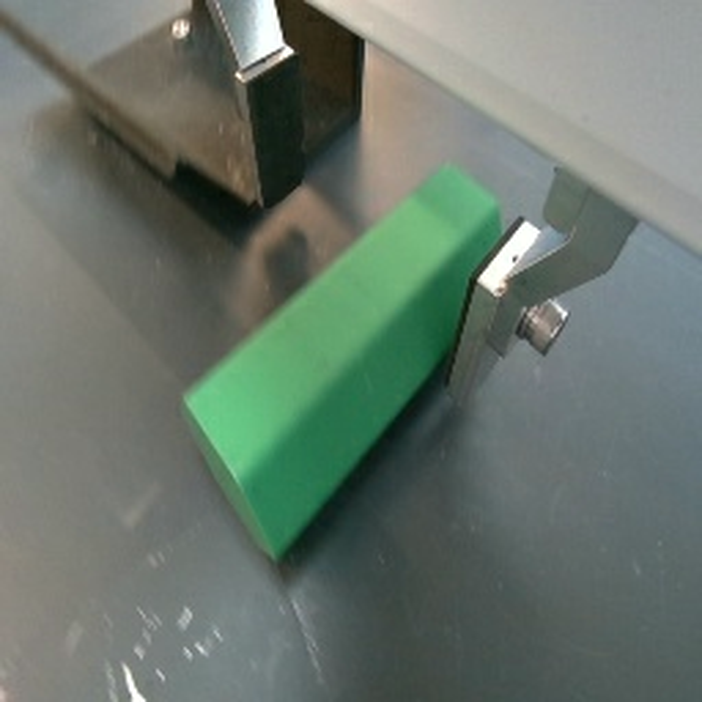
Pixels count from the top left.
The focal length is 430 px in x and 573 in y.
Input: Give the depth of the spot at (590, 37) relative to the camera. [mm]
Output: ~58 millimeters
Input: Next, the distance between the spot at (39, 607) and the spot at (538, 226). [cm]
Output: ~20.0 centimeters
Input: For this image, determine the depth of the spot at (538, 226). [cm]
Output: ~18.2 centimeters
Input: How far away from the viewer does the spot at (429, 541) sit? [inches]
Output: ~4.8 inches
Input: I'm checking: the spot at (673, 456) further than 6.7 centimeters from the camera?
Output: yes
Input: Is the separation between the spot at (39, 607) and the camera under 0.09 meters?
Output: no
